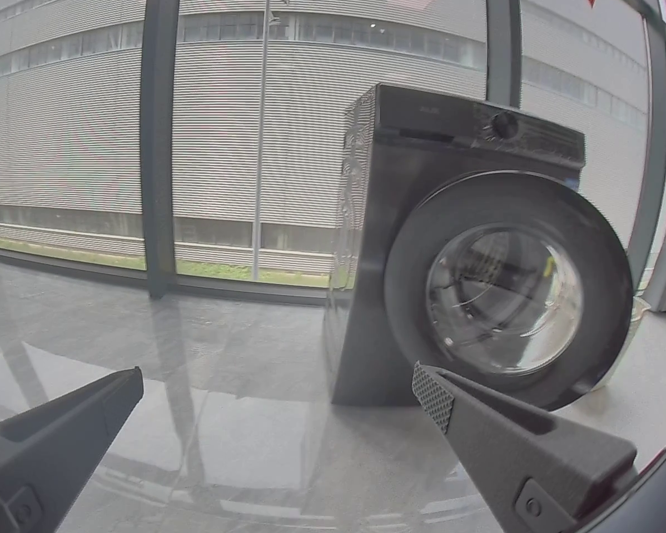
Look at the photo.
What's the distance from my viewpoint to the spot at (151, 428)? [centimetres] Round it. 61
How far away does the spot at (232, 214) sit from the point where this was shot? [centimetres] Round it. 122
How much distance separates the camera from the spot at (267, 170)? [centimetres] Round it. 116
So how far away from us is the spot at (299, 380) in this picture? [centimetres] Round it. 90
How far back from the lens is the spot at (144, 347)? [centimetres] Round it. 87
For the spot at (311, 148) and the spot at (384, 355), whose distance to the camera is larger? spot at (311, 148)
